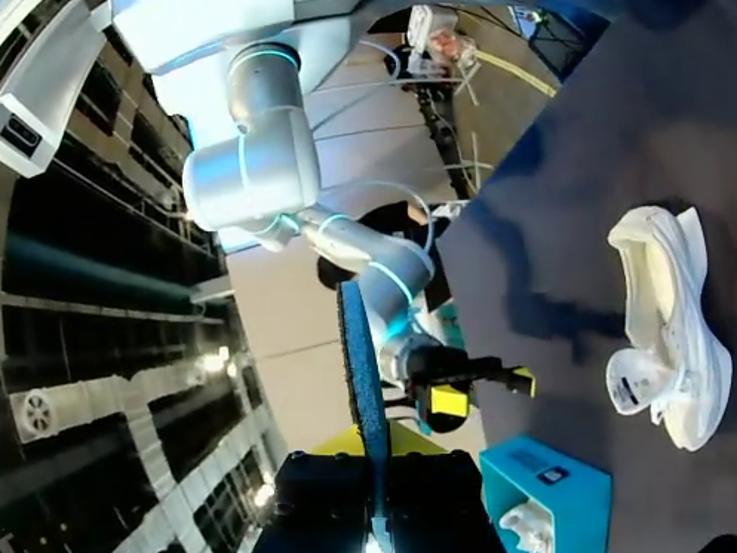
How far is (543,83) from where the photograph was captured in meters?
1.153

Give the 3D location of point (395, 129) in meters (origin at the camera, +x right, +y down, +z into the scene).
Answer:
(0.217, -1.267, 2.486)

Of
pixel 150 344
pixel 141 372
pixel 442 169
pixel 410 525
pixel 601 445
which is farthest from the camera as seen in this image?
pixel 150 344

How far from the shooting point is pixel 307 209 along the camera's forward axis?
2.298ft

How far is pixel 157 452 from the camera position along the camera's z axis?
339.6 centimetres

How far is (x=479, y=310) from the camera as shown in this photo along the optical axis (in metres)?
0.873

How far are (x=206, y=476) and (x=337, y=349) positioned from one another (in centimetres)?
458.6

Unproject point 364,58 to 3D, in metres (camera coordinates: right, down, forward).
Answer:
(-0.064, -2.030, 2.403)

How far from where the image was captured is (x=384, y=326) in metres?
0.492

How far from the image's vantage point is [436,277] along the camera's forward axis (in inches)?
47.19

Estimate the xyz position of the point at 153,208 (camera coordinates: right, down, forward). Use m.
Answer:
(-4.092, -1.376, 4.867)

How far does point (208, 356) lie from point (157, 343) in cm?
155.6

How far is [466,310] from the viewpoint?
0.978 m

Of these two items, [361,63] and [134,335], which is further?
[134,335]

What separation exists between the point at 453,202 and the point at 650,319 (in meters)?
1.237

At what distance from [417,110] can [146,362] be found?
5082mm

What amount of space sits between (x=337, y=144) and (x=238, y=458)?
21.123ft

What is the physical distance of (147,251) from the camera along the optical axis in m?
4.606

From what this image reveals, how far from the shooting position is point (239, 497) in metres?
4.977

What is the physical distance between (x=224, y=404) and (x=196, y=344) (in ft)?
4.748

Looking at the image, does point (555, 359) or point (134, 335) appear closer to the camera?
point (555, 359)

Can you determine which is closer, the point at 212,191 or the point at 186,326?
the point at 212,191

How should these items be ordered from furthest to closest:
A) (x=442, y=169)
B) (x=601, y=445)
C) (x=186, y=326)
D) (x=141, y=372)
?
(x=186, y=326) > (x=141, y=372) > (x=442, y=169) > (x=601, y=445)
